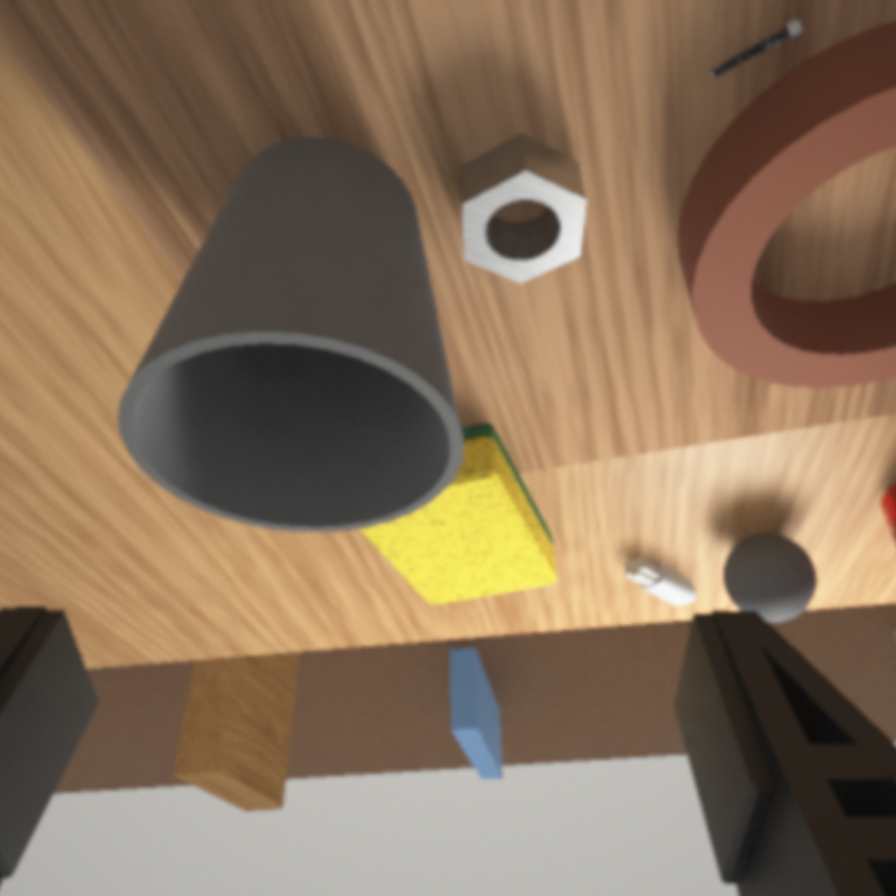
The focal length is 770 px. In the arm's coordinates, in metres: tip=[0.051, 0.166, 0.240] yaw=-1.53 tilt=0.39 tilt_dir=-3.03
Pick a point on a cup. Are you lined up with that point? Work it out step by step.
Cup: at (298, 408)
Spot straight below the gripper: (408, 18)
Offset right in the image ≈ -0.036 m
Offset up in the image ≈ -0.086 m
Image right, in the arm's axes = (cos(yaw), sin(yaw)) = (cos(-1.53), sin(-1.53)) = (0.041, -0.999)
Image up, in the arm's axes = (-sin(yaw), cos(yaw)) = (0.999, 0.041)
Move = offset right * image right + offset up * image up = -0.036 * (0.041, -0.999) + (-0.086) * (0.999, 0.041) = (-0.087, 0.032) m
Goal = tip + move = (0.051, 0.166) + (-0.087, 0.032) = (-0.036, 0.198) m
Distance to move = sqrt((-0.087)^2 + 0.032^2) = 0.093 m
Lined up (within 0.02 m)? 0.093 >= 0.02, so no
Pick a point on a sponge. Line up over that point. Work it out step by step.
Sponge: at (473, 529)
Spot straight below the gripper: (408, 18)
Offset right in the image ≈ 0.016 m
Offset up in the image ≈ -0.194 m
Image right, in the arm's axes = (cos(yaw), sin(yaw)) = (cos(-1.53), sin(-1.53)) = (0.041, -0.999)
Image up, in the arm's axes = (-sin(yaw), cos(yaw)) = (0.999, 0.041)
Move = offset right * image right + offset up * image up = 0.016 * (0.041, -0.999) + (-0.194) * (0.999, 0.041) = (-0.193, -0.024) m
Goal = tip + move = (0.051, 0.166) + (-0.193, -0.024) = (-0.142, 0.142) m
Distance to move = sqrt((-0.193)^2 + (-0.024)^2) = 0.194 m
Lined up before the move (within 0.02 m)? 0.194 >= 0.02, so no
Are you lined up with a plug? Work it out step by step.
Plug: at (660, 581)
Spot straight below the gripper: (408, 18)
Offset right in the image ≈ 0.113 m
Offset up in the image ≈ -0.277 m
Image right, in the arm's axes = (cos(yaw), sin(yaw)) = (cos(-1.53), sin(-1.53)) = (0.041, -0.999)
Image up, in the arm's axes = (-sin(yaw), cos(yaw)) = (0.999, 0.041)
Move = offset right * image right + offset up * image up = 0.113 * (0.041, -0.999) + (-0.277) * (0.999, 0.041) = (-0.272, -0.124) m
Goal = tip + move = (0.051, 0.166) + (-0.272, -0.124) = (-0.221, 0.042) m
Distance to move = sqrt((-0.272)^2 + (-0.124)^2) = 0.299 m
Lined up (within 0.02 m)? 0.299 >= 0.02, so no
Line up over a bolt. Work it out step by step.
Bolt: at (761, 47)
Spot straight below the gripper: (408, 18)
Offset right in the image ≈ 0.084 m
Offset up in the image ≈ -0.006 m
Image right, in the arm's axes = (cos(yaw), sin(yaw)) = (cos(-1.53), sin(-1.53)) = (0.041, -0.999)
Image up, in the arm's axes = (-sin(yaw), cos(yaw)) = (0.999, 0.041)
Move = offset right * image right + offset up * image up = 0.084 * (0.041, -0.999) + (-0.006) * (0.999, 0.041) = (-0.003, -0.084) m
Goal = tip + move = (0.051, 0.166) + (-0.003, -0.084) = (0.048, 0.082) m
Distance to move = sqrt((-0.003)^2 + (-0.084)^2) = 0.084 m
Lined up before the move (within 0.02 m)? 0.084 >= 0.02, so no
